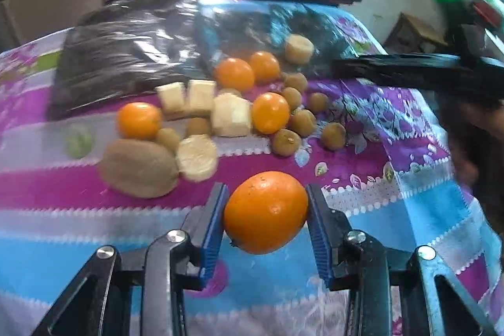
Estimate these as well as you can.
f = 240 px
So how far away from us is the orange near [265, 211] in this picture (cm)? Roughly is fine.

Looks like 10 centimeters.

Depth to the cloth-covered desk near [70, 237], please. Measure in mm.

Looks like 147 millimeters.

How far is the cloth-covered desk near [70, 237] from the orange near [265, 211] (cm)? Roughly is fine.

Roughly 19 centimeters in a straight line.

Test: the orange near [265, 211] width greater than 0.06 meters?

No

